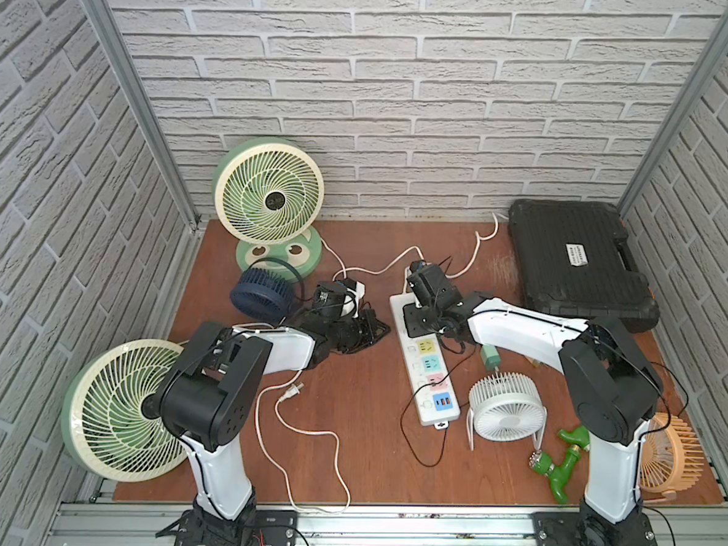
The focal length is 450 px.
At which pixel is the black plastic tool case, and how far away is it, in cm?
(575, 261), 104.5 cm
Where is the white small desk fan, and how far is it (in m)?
(504, 406), 0.771 m
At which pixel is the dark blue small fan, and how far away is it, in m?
(267, 285), 1.042 m
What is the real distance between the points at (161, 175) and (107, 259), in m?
0.296
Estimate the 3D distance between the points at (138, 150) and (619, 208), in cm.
121.3
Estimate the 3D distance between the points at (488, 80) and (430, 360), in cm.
61.2
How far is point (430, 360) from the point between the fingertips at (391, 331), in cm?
10.2
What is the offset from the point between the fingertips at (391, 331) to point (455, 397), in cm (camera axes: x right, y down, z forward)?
12.5, 12.2, -6.6
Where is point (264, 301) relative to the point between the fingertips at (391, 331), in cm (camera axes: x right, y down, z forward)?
-26.8, -6.4, -1.4
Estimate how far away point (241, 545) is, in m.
0.670
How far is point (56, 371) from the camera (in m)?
0.765
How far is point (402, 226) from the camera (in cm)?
122.6
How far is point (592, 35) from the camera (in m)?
0.887
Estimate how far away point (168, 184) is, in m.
1.130
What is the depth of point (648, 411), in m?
0.533
